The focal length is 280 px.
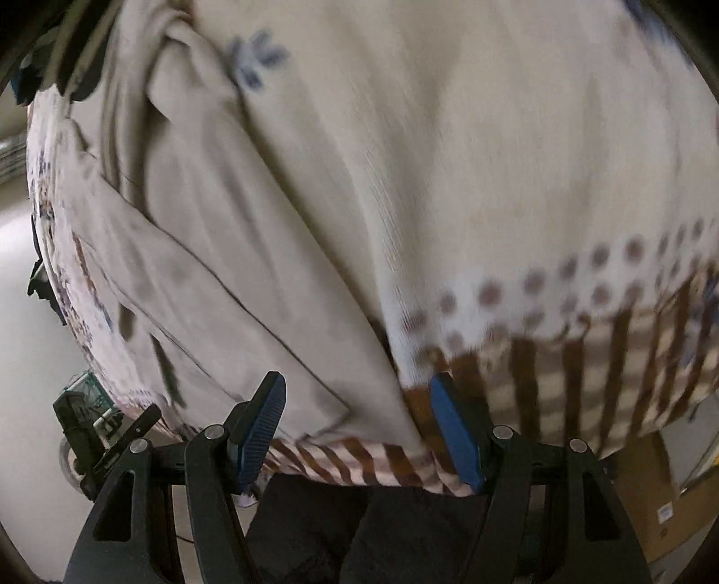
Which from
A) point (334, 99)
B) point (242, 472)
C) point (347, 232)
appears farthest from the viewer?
point (347, 232)

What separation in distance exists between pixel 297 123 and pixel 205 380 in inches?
8.53

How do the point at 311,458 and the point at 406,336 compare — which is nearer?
the point at 406,336

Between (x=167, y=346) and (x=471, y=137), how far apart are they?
0.916 feet

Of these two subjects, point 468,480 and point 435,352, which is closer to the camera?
point 468,480

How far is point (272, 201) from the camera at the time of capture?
0.12 m

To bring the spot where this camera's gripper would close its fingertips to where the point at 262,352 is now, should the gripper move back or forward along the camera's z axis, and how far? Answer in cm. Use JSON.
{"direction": "forward", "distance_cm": 4.2}

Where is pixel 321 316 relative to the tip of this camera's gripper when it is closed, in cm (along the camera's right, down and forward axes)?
(-1.9, -3.2, 1.6)

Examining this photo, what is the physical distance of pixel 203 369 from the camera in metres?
0.21

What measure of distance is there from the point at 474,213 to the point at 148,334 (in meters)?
0.30

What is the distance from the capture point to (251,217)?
0.13 metres

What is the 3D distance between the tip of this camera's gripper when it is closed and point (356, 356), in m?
0.02

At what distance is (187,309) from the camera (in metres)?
0.18

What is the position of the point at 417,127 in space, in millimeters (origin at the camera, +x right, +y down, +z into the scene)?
(24, -71, 91)

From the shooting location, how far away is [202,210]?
0.14 meters

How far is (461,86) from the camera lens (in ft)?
0.25

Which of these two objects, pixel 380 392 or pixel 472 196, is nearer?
pixel 472 196

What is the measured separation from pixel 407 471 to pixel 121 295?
1.037 feet

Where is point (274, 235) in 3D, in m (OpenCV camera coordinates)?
(-0.040, -0.036, 0.131)

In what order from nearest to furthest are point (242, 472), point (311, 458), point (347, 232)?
point (242, 472), point (347, 232), point (311, 458)

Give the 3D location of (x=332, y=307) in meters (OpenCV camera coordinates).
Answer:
(-0.012, 0.000, 0.141)

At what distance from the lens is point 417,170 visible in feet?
0.33

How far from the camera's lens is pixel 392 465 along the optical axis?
18.5cm

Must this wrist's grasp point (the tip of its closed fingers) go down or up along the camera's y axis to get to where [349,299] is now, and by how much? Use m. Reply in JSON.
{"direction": "up", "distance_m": 0.040}

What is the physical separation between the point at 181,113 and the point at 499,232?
0.18 m

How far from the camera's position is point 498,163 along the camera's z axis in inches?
3.45

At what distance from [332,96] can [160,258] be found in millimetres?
166
